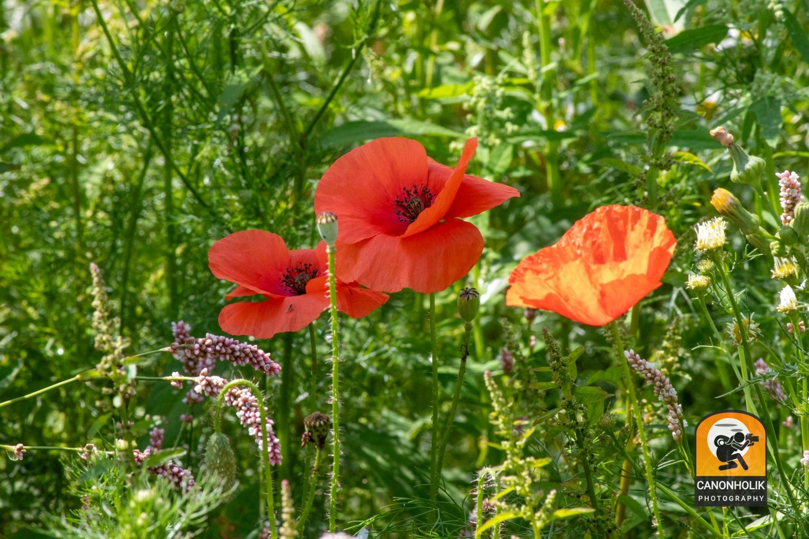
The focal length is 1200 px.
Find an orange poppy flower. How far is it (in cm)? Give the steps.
Pixel: (405, 214)
Endpoints: (314, 201), (518, 195)
Span in pixels = sqrt((518 - 314)^2 + (201 - 195)^2) = 204 px
Real span ≈ 7.7 cm
Distance from the camera = focal length * real span / span in pixels = 1200 * 7.7 / 204 = 45.3 cm
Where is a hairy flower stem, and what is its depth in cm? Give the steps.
Pixel: (333, 392)
Endpoints: (331, 246), (333, 530)
Span in pixels = sqrt((333 - 331)^2 + (530 - 246)^2) = 284 px
Real span ≈ 9.3 cm
Distance from the camera = focal length * real span / span in pixels = 1200 * 9.3 / 284 = 39.3 cm
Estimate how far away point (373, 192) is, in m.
0.473
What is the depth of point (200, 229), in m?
0.618
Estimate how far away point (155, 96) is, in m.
0.634
